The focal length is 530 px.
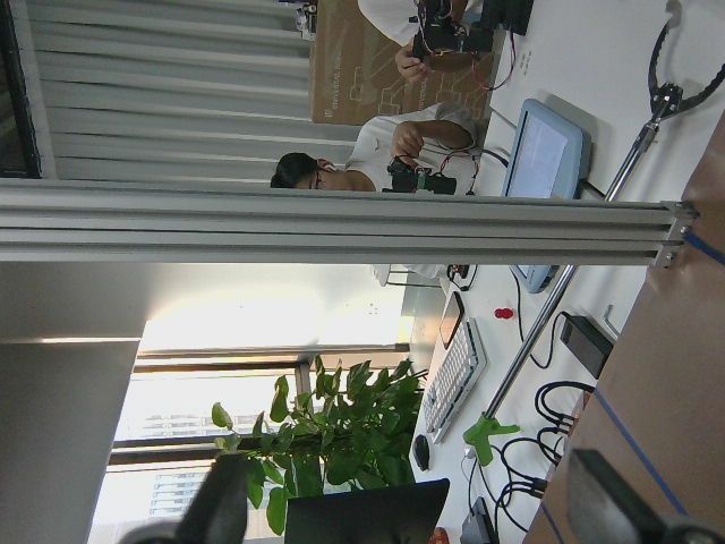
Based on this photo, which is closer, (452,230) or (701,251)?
(452,230)

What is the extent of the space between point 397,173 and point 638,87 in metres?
0.563

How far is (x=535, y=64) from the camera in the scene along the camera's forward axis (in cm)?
97.1

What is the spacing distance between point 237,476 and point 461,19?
1.165 metres

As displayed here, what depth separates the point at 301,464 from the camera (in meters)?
2.894

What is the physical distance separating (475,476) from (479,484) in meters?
0.025

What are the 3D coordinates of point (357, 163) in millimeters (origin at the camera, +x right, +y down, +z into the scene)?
(-22, -319, 1553)

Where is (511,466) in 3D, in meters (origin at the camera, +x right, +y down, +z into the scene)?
(0.283, 0.376, 1.018)

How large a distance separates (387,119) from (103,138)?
2332 mm

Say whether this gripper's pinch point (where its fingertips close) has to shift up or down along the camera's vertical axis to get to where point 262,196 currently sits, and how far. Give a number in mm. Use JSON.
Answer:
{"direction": "up", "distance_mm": 121}

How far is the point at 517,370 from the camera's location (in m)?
0.885

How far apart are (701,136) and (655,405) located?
0.311 metres

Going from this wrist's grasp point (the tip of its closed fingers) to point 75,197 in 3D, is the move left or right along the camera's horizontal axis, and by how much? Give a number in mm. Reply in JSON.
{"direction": "left", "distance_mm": 237}

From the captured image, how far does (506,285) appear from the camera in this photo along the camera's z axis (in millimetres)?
1074

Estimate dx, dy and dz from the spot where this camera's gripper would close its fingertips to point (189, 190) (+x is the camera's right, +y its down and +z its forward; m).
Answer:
(-0.157, -0.125, 0.276)

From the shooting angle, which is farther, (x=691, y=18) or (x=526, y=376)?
(x=526, y=376)

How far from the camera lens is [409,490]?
100.2 cm

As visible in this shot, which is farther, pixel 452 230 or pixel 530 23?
pixel 530 23

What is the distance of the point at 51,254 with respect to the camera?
1.393ft

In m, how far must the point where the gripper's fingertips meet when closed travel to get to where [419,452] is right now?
1.538

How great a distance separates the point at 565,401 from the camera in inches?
32.39

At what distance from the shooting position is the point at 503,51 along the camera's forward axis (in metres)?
1.094

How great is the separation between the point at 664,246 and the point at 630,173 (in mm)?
193

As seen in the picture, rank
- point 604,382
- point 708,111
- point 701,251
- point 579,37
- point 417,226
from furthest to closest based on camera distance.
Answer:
1. point 579,37
2. point 604,382
3. point 708,111
4. point 701,251
5. point 417,226

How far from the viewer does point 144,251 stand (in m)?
0.443

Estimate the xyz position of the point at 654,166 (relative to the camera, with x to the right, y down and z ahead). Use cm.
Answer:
(37.2, -13.7, 67.7)

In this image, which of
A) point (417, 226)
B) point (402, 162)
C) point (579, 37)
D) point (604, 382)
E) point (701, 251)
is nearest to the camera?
point (417, 226)
